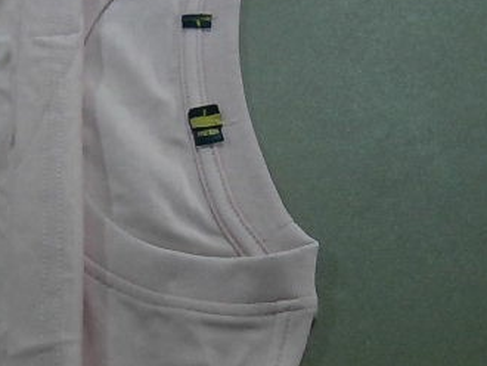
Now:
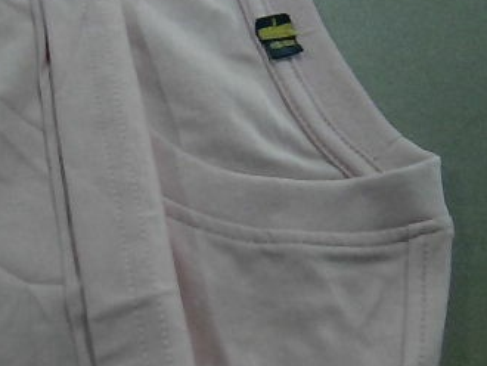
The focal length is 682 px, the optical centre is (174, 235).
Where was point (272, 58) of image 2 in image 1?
[197, 144]
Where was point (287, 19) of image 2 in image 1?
[216, 110]
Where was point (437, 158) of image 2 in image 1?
[316, 244]
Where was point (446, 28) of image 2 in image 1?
[355, 124]
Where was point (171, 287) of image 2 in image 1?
[73, 336]
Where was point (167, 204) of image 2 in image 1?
[89, 265]
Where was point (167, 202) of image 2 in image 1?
[90, 264]
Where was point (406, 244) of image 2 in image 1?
[274, 317]
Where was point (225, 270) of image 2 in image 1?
[124, 325]
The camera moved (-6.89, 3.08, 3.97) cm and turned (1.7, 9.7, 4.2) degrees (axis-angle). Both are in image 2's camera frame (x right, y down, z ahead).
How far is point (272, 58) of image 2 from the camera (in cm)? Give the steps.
In image 1: (197, 144)
Lens distortion: small
With the camera's turn undone = (197, 144) rotated by (-1.7, -9.7, -4.2) degrees = (75, 167)
Disparity in x = 75 - 272 = -197 px
Pixels from centre = 75 - 174 = -99 px
Depth = (focal length * move right - pixels from centre * move ahead) / disparity = (682 * (-6.89) - (-99) * 3.97) / (-197) = (-4698.98 - (-393.03)) / (-197) = -4305.95 / (-197) = 21.9 cm
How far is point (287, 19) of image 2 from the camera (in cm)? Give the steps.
In image 1: (216, 110)
Lens distortion: small
With the camera's turn undone = (216, 110) rotated by (-1.7, -9.7, -4.2) degrees = (92, 132)
Disparity in x = 92 - 287 = -195 px
Pixels from centre = 92 - 174 = -82 px
Depth = (focal length * move right - pixels from centre * move ahead) / disparity = (682 * (-6.89) - (-82) * 3.97) / (-195) = (-4698.98 - (-325.54)) / (-195) = -4373.44 / (-195) = 22.4 cm
